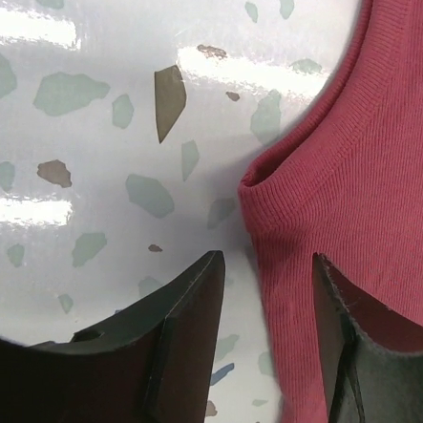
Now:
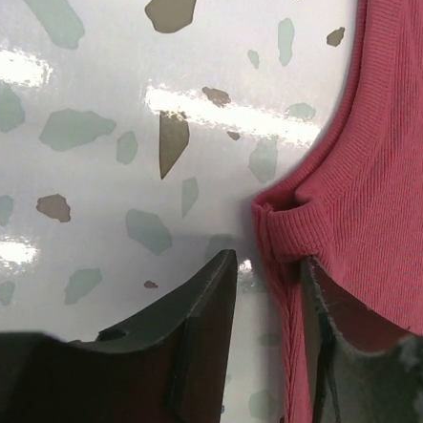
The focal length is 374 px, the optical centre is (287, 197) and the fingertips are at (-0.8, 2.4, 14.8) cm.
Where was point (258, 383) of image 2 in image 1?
[266, 343]
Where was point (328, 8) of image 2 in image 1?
out of view
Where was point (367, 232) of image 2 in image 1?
[376, 190]
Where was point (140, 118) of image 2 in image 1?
[135, 81]
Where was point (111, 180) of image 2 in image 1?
[109, 145]
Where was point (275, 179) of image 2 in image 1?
[278, 139]
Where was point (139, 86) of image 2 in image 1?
[131, 46]
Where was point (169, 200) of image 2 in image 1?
[169, 165]
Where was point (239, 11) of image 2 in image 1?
out of view
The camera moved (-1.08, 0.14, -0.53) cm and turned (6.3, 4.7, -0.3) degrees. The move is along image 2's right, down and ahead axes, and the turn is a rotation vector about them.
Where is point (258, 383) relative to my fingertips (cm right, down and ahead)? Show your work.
In image 1: (266, 343)
Lens distortion: small
Without the rotation = (266, 343) rotated by (-6.3, -4.7, 0.3) degrees = (232, 394)
Parallax in x = 232 − 258 = -26 px
Pixels from centre = 232 − 287 = -55 px
Depth = (focal length × move right − pixels from centre × move ahead) ÷ parallax = (374 × (-1.08) − (-55) × (-0.53)) ÷ (-26) = (-403.92 − 29.15) ÷ (-26) = -433.07 ÷ (-26) = 16.7 cm
Right of the camera = (x − centre x) × depth ÷ focal length = (258 − 287) × 16.7 ÷ 374 = -1.3 cm
Down from the camera = (y − centre y) × depth ÷ focal length = (383 − 197) × 16.7 ÷ 374 = 8.3 cm
From the fingertips = (right, down, depth) − fingertips = (-1.3, 8.3, 16.7) − (-0.8, 2.4, 14.8) = (-0.5, 5.9, 1.9) cm
Between the fingers? no
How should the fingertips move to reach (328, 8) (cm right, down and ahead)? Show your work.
In image 1: out of view, so can't triangulate
Depth ≈ 15.3 cm
Right of the camera = (x − centre x) × depth ÷ focal length = (328 − 287) × 15.3 ÷ 374 = 1.7 cm
Down from the camera = (y − centre y) × depth ÷ focal length = (8 − 197) × 15.3 ÷ 374 = -7.7 cm
From the fingertips = (right, down, depth) − fingertips = (1.7, -7.7, 15.3) − (-0.8, 2.4, 14.8) = (2.5, -10.1, 0.5) cm
Between the fingers? no
